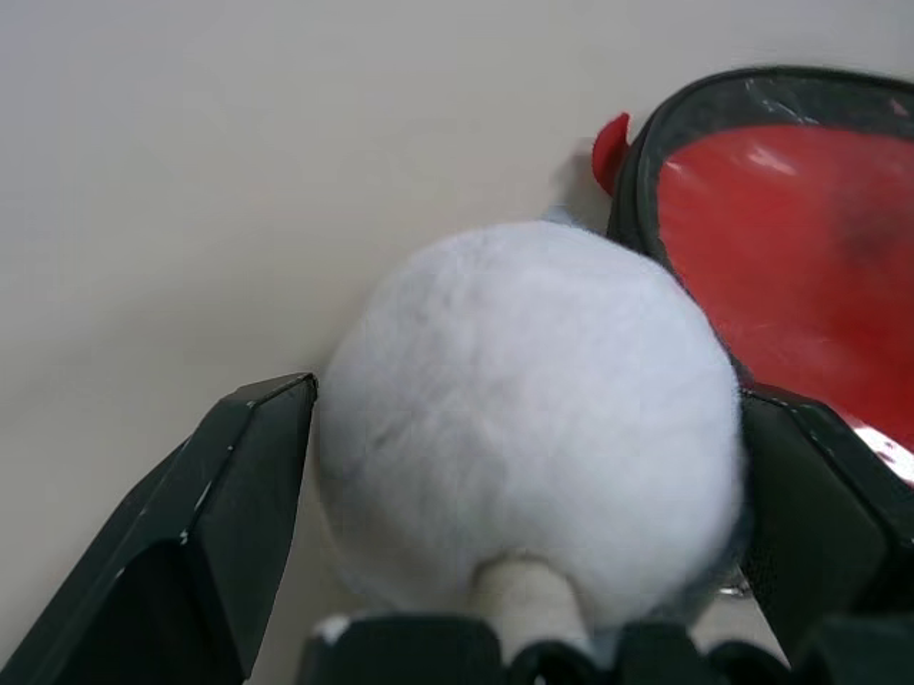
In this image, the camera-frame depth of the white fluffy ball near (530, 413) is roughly 2.8 inches.
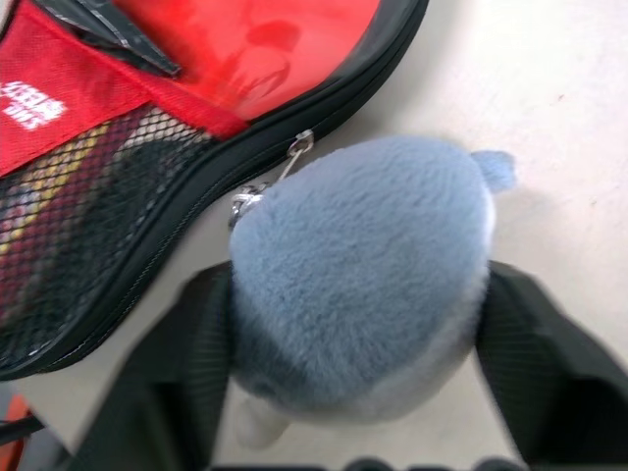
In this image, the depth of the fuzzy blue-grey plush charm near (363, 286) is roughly 2.9 inches.
